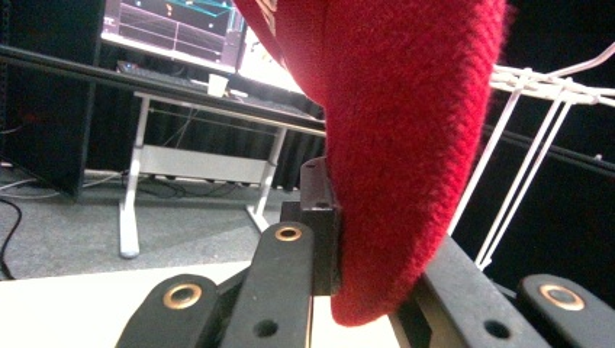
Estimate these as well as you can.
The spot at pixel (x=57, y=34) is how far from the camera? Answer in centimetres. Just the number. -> 115.8
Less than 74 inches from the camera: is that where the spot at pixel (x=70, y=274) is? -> yes
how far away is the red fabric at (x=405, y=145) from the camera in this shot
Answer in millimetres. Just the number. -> 59
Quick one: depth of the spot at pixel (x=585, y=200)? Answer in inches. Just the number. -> 39.9
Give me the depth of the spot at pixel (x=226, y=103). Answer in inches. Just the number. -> 42.1
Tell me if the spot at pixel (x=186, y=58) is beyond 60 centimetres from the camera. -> yes
